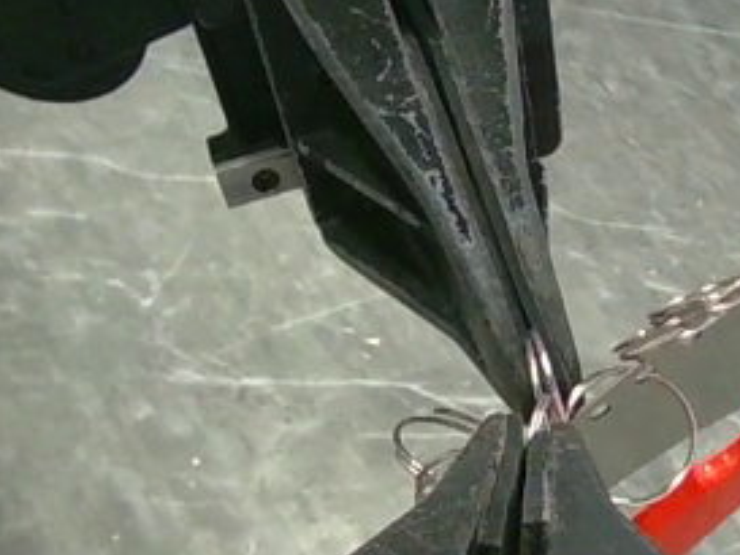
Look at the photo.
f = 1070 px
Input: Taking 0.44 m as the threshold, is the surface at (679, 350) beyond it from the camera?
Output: No
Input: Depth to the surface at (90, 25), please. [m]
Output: 0.296 m
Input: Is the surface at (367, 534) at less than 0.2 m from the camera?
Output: No
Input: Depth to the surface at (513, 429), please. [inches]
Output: 5.3 in
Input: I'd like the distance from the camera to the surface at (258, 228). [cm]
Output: 56.2 cm
